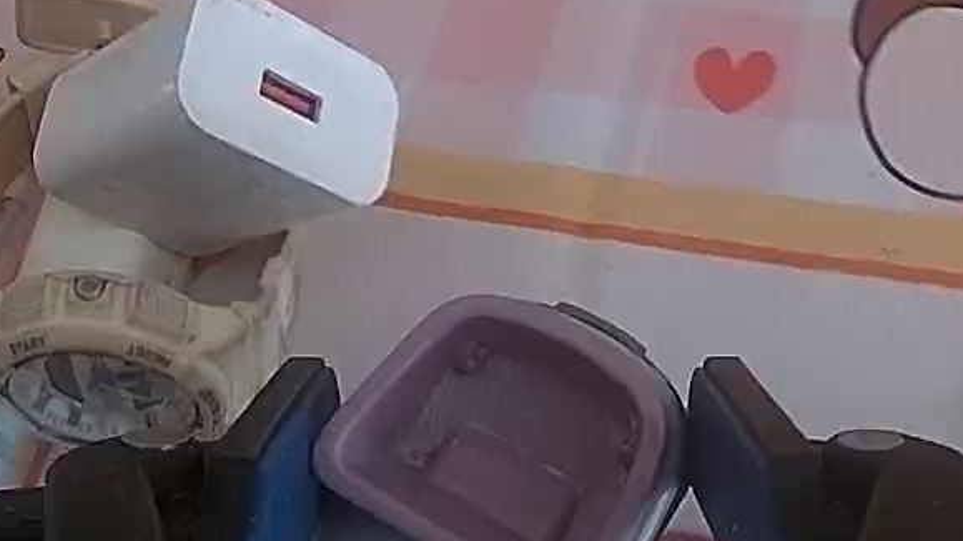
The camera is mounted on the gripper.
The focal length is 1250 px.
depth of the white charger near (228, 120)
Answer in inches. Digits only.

7.5

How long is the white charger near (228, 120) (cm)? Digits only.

6.5

